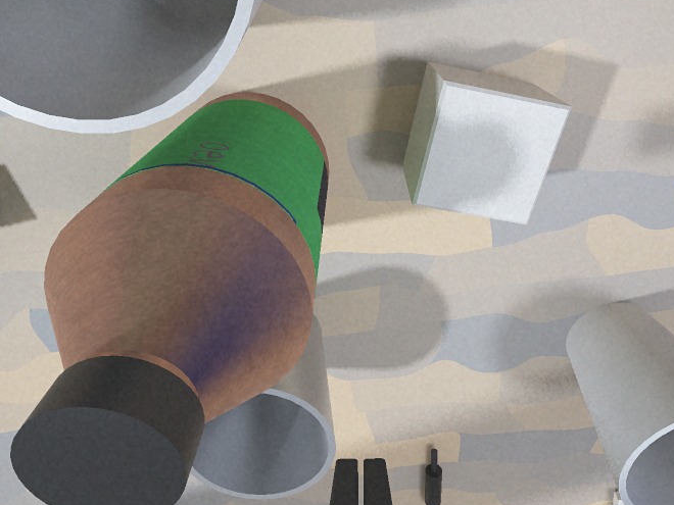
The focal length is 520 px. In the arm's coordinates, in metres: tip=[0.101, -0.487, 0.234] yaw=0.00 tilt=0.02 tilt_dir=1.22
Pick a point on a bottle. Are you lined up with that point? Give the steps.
Bottle: pixel (176, 306)
Where the gripper would land: (356, 186)
Error right in the image: about -0.037 m
Error up in the image: about 0.026 m, after correcting for the viewing angle (in raw pixels, the point is below the landing spot)
Image right, in the arm's axes = (cos(yaw), sin(yaw)) = (cos(0.00), sin(0.00)) = (1.000, 0.000)
Image up, in the arm's axes = (-sin(yaw), cos(yaw)) = (0.000, 1.000)
Move = error right * image right + error up * image up = -0.037 * (1.000, 0.000) + 0.026 * (0.000, 1.000) = (-0.037, 0.026) m
Target = tip + move = (0.101, -0.487) + (-0.037, 0.026) = (0.064, -0.461) m
Length of the move = sqrt((-0.037)^2 + 0.026^2) = 0.045 m
Lined up (within 0.02 m)? 0.045 >= 0.02, so no
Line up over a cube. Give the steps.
Cube: pixel (481, 143)
Where the gripper would land: (356, 186)
Error right in the image: about 0.045 m
Error up in the image: about 0.034 m
Image right, in the arm's axes = (cos(yaw), sin(yaw)) = (cos(0.00), sin(0.00)) = (1.000, 0.000)
Image up, in the arm's axes = (-sin(yaw), cos(yaw)) = (0.000, 1.000)
Move = error right * image right + error up * image up = 0.045 * (1.000, 0.000) + 0.034 * (0.000, 1.000) = (0.045, 0.034) m
Target = tip + move = (0.101, -0.487) + (0.045, 0.034) = (0.146, -0.453) m
Length of the move = sqrt(0.045^2 + 0.034^2) = 0.056 m
Lined up to begin with (within 0.02 m)? 0.056 >= 0.02, so no
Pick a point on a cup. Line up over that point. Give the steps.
Cup: pixel (274, 435)
Where the gripper would land: (356, 186)
Error right in the image: about -0.041 m
Error up in the image: about -0.109 m
Image right, in the arm's axes = (cos(yaw), sin(yaw)) = (cos(0.00), sin(0.00)) = (1.000, 0.000)
Image up, in the arm's axes = (-sin(yaw), cos(yaw)) = (0.000, 1.000)
Move = error right * image right + error up * image up = -0.041 * (1.000, 0.000) + (-0.109) * (0.000, 1.000) = (-0.041, -0.109) m
Target = tip + move = (0.101, -0.487) + (-0.041, -0.109) = (0.060, -0.596) m
Length of the move = sqrt((-0.041)^2 + (-0.109)^2) = 0.116 m
Lined up to begin with (within 0.02 m)? 0.116 >= 0.02, so no
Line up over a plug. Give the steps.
Plug: pixel (433, 484)
Where the gripper would land: (356, 186)
Error right in the image: about 0.046 m
Error up in the image: about -0.193 m
Image right, in the arm's axes = (cos(yaw), sin(yaw)) = (cos(0.00), sin(0.00)) = (1.000, 0.000)
Image up, in the arm's axes = (-sin(yaw), cos(yaw)) = (0.000, 1.000)
Move = error right * image right + error up * image up = 0.046 * (1.000, 0.000) + (-0.193) * (0.000, 1.000) = (0.046, -0.193) m
Target = tip + move = (0.101, -0.487) + (0.046, -0.193) = (0.147, -0.680) m
Length of the move = sqrt(0.046^2 + (-0.193)^2) = 0.198 m
Lined up to begin with (within 0.02 m)? 0.198 >= 0.02, so no
